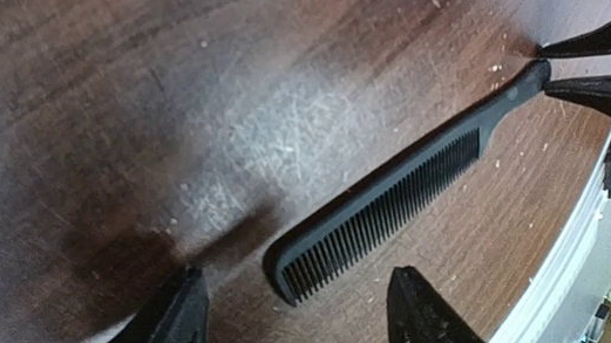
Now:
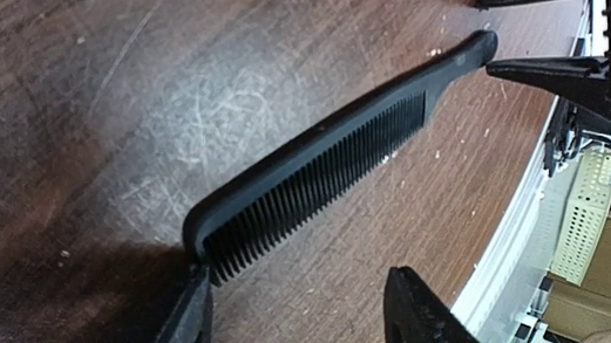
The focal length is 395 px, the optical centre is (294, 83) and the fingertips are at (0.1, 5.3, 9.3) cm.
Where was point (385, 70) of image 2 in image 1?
[451, 82]
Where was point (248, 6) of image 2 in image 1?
[337, 22]
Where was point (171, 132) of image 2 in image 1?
[273, 124]
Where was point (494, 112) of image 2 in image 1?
[553, 128]
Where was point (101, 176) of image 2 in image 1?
[213, 156]
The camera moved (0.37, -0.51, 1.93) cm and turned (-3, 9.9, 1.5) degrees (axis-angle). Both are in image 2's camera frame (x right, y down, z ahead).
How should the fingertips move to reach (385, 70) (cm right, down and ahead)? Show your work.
In image 1: (451, 82)
Lens distortion: small
Without the rotation = (451, 82) rotated by (3, -9.9, -1.5) degrees = (376, 59)
Shift in y = 59 - 70 = -11 px
Pixels from centre = 59 - 83 = -24 px
Depth = (focal length * move down - pixels from centre * move ahead) / shift = (395 * (-0.51) - (-24) * 1.93) / (-11) = (-201.45 - (-46.32)) / (-11) = -155.13 / (-11) = 14.1 cm
Right of the camera = (x - centre x) * depth / focal length = (385 - 294) * 14.1 / 395 = 3.2 cm
Down from the camera = (y - centre y) * depth / focal length = (70 - 83) * 14.1 / 395 = -0.5 cm
Offset = (right, down, depth) - fingertips = (3.2, -0.5, 14.1) - (0.1, 5.3, 9.3) = (3.1, -5.8, 4.8) cm
Between the fingers? no
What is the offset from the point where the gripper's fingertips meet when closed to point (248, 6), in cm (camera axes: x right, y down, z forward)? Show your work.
In image 1: (337, 22)
Lens distortion: too large to triangulate
Depth ≈ 9.4 cm
Right of the camera = (x - centre x) * depth / focal length = (248 - 294) * 9.4 / 395 = -1.1 cm
Down from the camera = (y - centre y) * depth / focal length = (6 - 83) * 9.4 / 395 = -1.8 cm
Offset = (right, down, depth) - fingertips = (-1.1, -1.8, 9.4) - (0.1, 5.3, 9.3) = (-1.2, -7.1, 0.1) cm
Between the fingers? no
